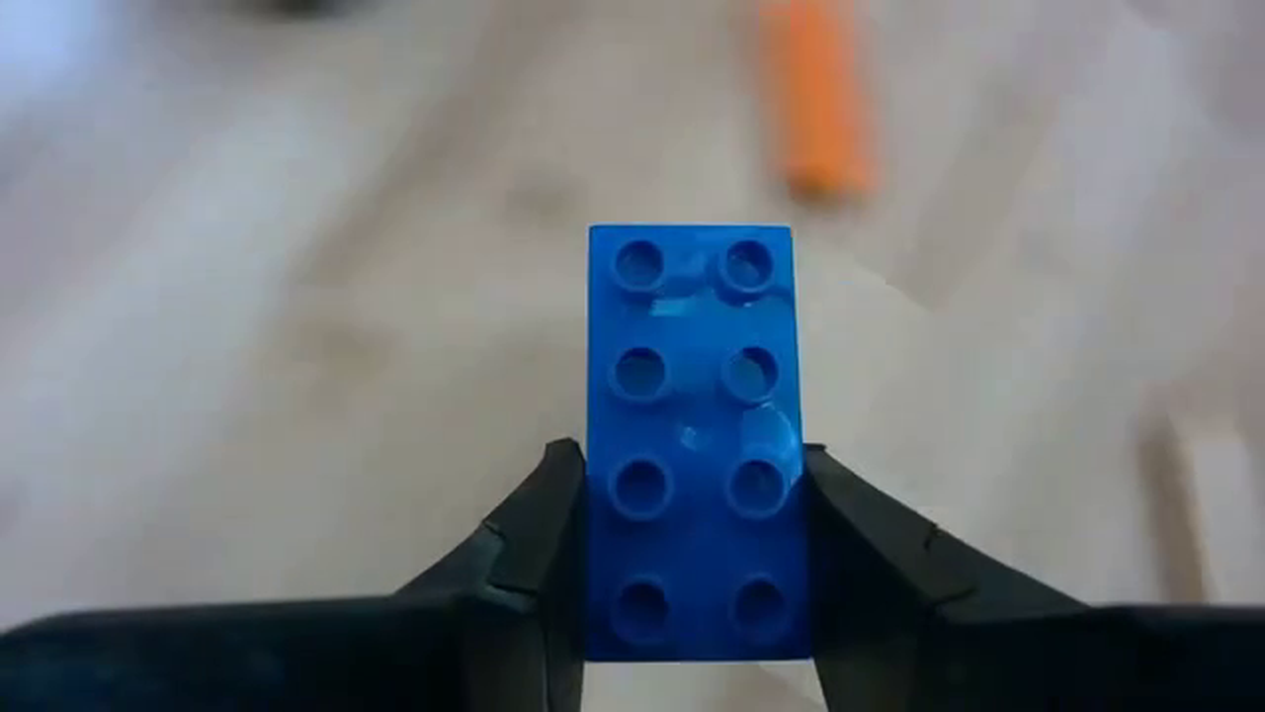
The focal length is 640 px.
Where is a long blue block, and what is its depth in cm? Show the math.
Pixel: (696, 434)
Edge pixels: (697, 226), (697, 659)
Apparent size = 659 - 226 = 433 px
Physical size: about 6.2 cm
Depth = focal length * physical size / apparent size = 640 * 6.2 / 433 = 9.2 cm
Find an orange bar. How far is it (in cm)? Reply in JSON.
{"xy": [819, 109], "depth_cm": 21.6}
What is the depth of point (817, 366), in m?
0.212
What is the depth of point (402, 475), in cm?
19.3
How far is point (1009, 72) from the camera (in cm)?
23.8
